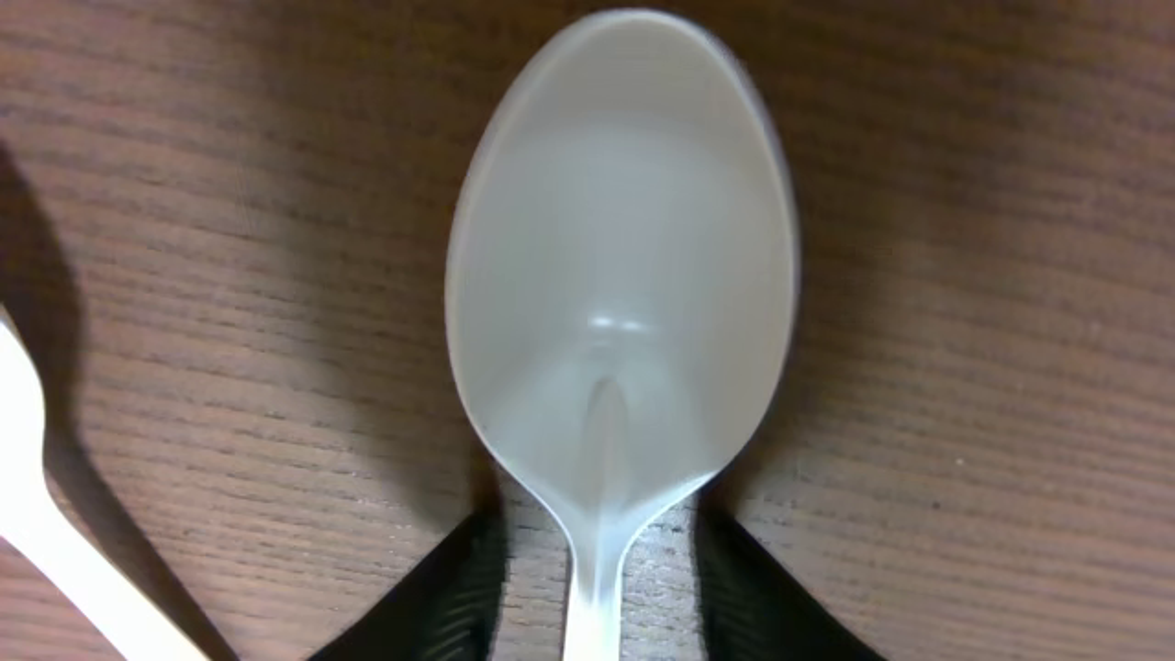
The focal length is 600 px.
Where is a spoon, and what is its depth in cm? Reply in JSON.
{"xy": [621, 276], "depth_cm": 7.1}
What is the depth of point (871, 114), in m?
0.066
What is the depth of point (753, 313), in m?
0.073
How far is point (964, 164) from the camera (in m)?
0.069
